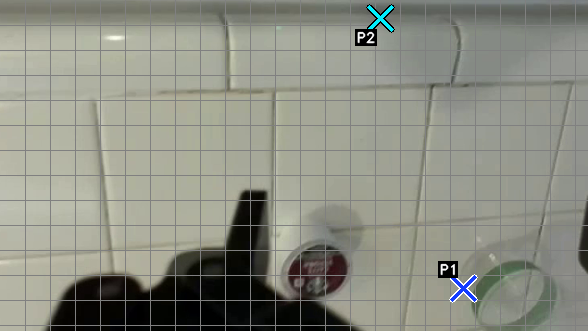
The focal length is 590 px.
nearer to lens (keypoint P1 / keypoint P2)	keypoint P2
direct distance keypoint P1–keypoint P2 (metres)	0.238
